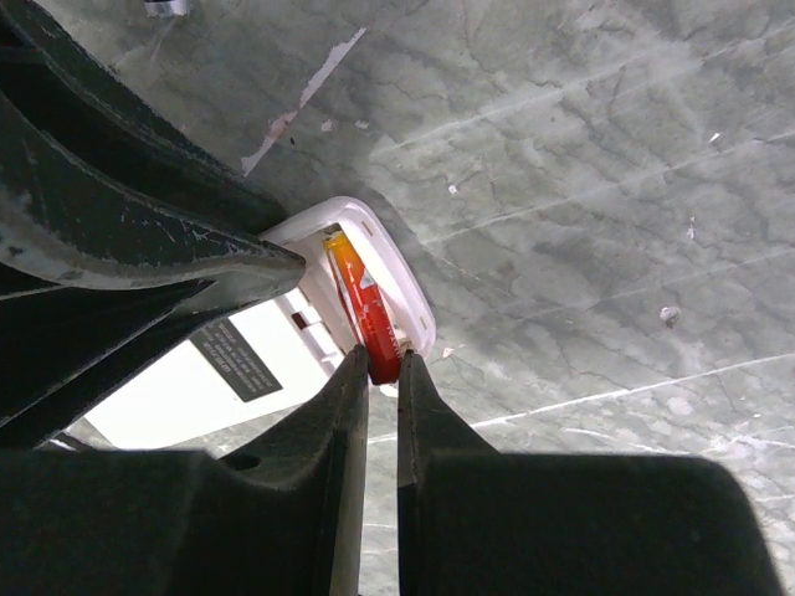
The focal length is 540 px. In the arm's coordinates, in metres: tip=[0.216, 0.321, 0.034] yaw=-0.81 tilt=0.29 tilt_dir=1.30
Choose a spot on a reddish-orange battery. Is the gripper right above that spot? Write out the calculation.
Reddish-orange battery: at (357, 286)
Where the gripper would land: (403, 307)
Offset right in the picture: about -0.010 m
Offset up in the picture: about 0.019 m
Picture right, in the arm's axes = (cos(yaw), sin(yaw)) = (cos(-0.81), sin(-0.81)) = (0.689, -0.724)
Picture up, in the arm's axes = (-sin(yaw), cos(yaw)) = (0.724, 0.689)
Move = offset right * picture right + offset up * picture up = -0.010 * (0.689, -0.724) + 0.019 * (0.724, 0.689) = (0.007, 0.020) m
Target = tip + move = (0.216, 0.321) + (0.007, 0.020) = (0.223, 0.341) m
Distance to move = sqrt(0.007^2 + 0.020^2) = 0.021 m
Lined up (within 0.02 m)? 0.021 >= 0.02, so no
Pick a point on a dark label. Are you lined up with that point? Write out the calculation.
Dark label: at (229, 353)
Where the gripper would land: (403, 307)
Offset right in the picture: about -0.051 m
Offset up in the picture: about -0.009 m
Picture right, in the arm's axes = (cos(yaw), sin(yaw)) = (cos(-0.81), sin(-0.81)) = (0.689, -0.724)
Picture up, in the arm's axes = (-sin(yaw), cos(yaw)) = (0.724, 0.689)
Move = offset right * picture right + offset up * picture up = -0.051 * (0.689, -0.724) + (-0.009) * (0.724, 0.689) = (-0.042, 0.031) m
Target = tip + move = (0.216, 0.321) + (-0.042, 0.031) = (0.174, 0.352) m
Distance to move = sqrt((-0.042)^2 + 0.031^2) = 0.052 m
Lined up (within 0.02 m)? 0.052 >= 0.02, so no
